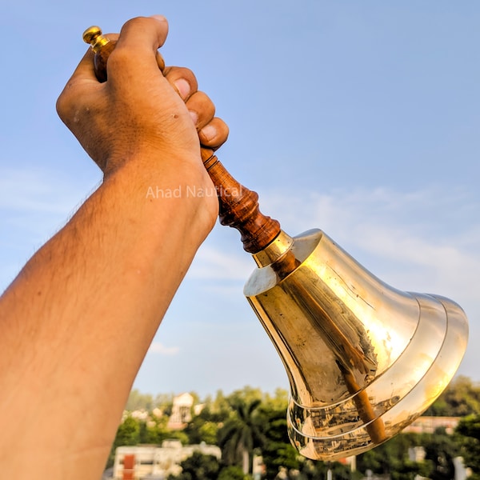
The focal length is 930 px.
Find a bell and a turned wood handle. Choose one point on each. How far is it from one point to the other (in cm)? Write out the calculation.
Bell: at (336, 324), depth ≈ 51.4 cm
Turned wood handle: at (222, 181), depth ≈ 51.1 cm
Gap in the image plane ≈ 10.1 cm
Depth gap = 51.4 - 51.1 = 0.3 cm
Total distance = √(gap in the image plane² + depth gap²) = √(10.1² + 0.3²) = 10.1 cm
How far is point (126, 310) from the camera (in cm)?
36.6
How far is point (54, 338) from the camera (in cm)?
34.8
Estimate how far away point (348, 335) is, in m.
0.511
